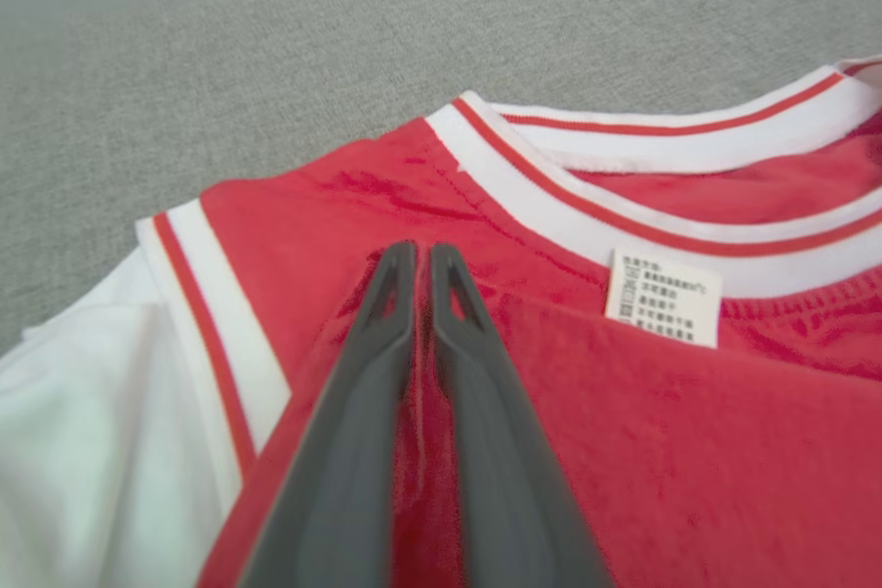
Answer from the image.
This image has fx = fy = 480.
<question>For this image, determine the depth of the white label located at <664, 295>. A rough figure will do.</question>
<answer>4 in</answer>
<question>Looking at this picture, how long is the white label located at <664, 295>? A rough figure will do.</question>
<answer>1 in</answer>
<question>Could you estimate how far the garment located at <863, 354> is from the camera? A rough figure will do.</question>
<answer>4 in</answer>
